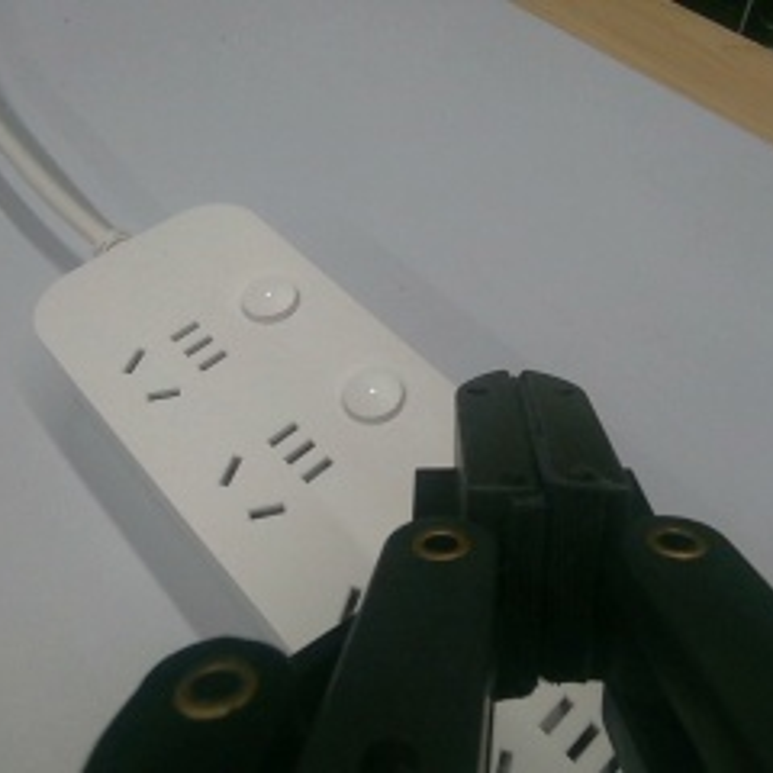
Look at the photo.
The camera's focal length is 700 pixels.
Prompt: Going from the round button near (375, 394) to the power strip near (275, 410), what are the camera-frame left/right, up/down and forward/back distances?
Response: 1 inch to the left, 0 inches down and 0 inches back

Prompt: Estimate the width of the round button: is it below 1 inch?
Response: Yes

